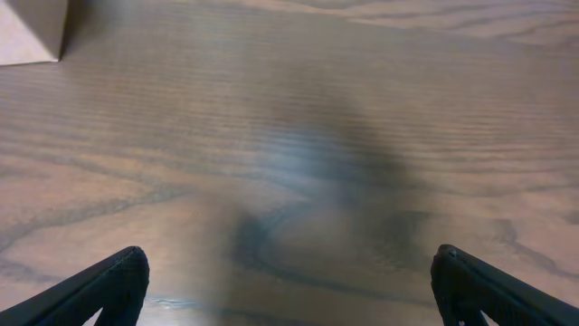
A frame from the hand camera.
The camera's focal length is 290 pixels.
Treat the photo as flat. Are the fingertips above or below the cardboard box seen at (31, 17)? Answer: below
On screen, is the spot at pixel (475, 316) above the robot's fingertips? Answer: no
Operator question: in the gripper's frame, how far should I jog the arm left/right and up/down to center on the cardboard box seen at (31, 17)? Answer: 17.6 centimetres to the left, then 7.8 centimetres up
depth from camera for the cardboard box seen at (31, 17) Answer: 20.0 centimetres
